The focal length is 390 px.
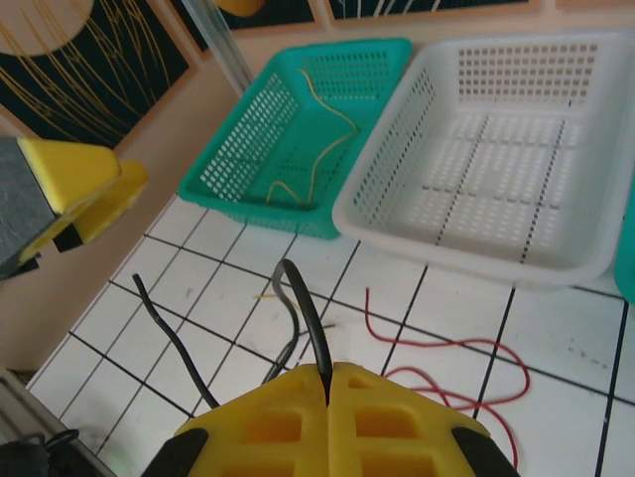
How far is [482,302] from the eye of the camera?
43.3 cm

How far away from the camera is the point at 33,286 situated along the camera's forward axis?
0.643m

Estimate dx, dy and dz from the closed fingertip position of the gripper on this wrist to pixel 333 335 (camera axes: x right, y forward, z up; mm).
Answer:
(18, 382, -78)

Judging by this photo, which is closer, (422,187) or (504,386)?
(504,386)

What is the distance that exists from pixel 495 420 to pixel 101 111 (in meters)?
0.743

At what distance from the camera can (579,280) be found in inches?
12.29

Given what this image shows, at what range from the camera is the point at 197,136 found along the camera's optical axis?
85.0cm

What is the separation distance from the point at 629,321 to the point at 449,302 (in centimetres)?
16.6

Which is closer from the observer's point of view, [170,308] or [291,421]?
[291,421]

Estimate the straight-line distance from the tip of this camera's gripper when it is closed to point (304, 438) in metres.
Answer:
0.032

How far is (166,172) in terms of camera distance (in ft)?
2.645

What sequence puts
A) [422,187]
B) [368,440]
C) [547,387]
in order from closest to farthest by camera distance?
1. [368,440]
2. [547,387]
3. [422,187]

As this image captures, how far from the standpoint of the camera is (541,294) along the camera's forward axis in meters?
0.416

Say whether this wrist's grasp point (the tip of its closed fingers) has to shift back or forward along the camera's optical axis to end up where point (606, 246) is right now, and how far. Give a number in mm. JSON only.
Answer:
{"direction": "forward", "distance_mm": 224}

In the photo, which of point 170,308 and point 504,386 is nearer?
point 504,386

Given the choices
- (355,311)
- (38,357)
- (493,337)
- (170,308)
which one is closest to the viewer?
(493,337)

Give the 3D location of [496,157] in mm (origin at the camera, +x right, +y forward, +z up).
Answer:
(245, 531, 116)

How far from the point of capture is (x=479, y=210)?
49.4cm

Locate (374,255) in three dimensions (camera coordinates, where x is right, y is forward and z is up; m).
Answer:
(0.076, 0.518, -0.017)

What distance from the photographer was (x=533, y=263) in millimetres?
433

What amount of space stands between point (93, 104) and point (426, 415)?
0.769 m

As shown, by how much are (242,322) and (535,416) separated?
13.90 inches

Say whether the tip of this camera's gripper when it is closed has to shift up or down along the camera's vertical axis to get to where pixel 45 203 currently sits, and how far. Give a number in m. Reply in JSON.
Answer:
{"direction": "up", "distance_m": 0.051}

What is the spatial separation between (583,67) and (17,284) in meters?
0.874

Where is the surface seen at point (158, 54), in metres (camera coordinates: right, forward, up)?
(-0.302, 0.739, 0.358)

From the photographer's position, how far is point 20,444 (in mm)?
399

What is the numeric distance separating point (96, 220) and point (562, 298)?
0.435m
